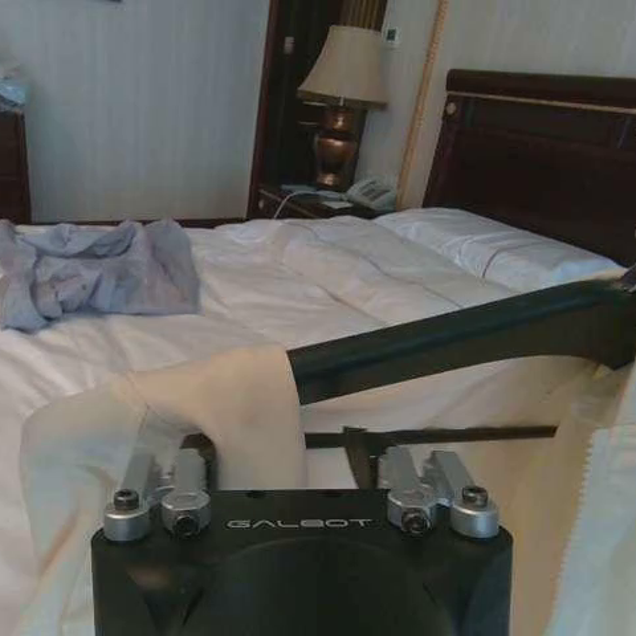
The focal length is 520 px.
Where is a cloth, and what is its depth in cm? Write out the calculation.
Pixel: (134, 268)
Edge pixels: (3, 275), (196, 275)
Apparent span = 196 - 3 = 193 px
Real span ≈ 42.2 cm
Depth = focal length * real span / apparent span = 520 * 42.2 / 193 = 113.7 cm
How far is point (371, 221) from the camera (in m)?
1.88
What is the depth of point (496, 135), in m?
2.01
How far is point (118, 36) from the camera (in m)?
3.11
